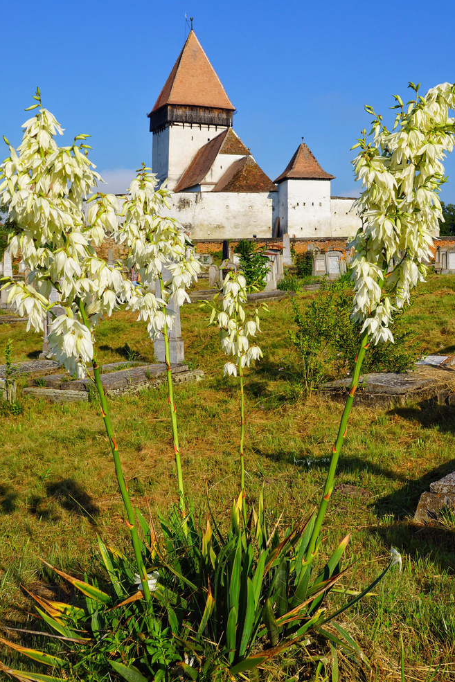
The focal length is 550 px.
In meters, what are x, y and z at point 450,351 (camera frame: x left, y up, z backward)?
(-3.30, -0.15, -8.14)

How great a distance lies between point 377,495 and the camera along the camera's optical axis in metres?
3.98

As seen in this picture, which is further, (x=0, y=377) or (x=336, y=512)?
(x=0, y=377)

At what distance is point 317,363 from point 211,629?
16.2 feet

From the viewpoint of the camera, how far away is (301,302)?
12.5 meters

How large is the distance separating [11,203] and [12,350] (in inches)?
383

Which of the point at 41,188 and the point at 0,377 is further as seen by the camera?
the point at 0,377

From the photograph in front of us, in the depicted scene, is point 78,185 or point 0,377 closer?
point 78,185

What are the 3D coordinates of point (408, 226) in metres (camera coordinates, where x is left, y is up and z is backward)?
(-0.64, 0.41, -1.95)

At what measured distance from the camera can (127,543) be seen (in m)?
3.26

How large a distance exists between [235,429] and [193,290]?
11.7 metres

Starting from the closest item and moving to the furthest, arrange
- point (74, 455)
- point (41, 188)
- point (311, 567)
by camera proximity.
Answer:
point (41, 188)
point (311, 567)
point (74, 455)

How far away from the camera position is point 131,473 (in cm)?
469

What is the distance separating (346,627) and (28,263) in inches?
73.0

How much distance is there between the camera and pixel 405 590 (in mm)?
2627

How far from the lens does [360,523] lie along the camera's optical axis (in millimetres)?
3571

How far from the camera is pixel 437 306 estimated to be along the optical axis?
34.8 feet

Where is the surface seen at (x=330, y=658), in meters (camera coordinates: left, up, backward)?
(-0.39, -1.19, -2.06)

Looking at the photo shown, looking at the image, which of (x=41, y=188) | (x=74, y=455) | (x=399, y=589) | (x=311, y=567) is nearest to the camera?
(x=41, y=188)

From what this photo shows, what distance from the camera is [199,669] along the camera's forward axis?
193cm

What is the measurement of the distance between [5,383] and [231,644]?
5746mm

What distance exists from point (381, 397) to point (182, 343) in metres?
3.56

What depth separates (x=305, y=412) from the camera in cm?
617
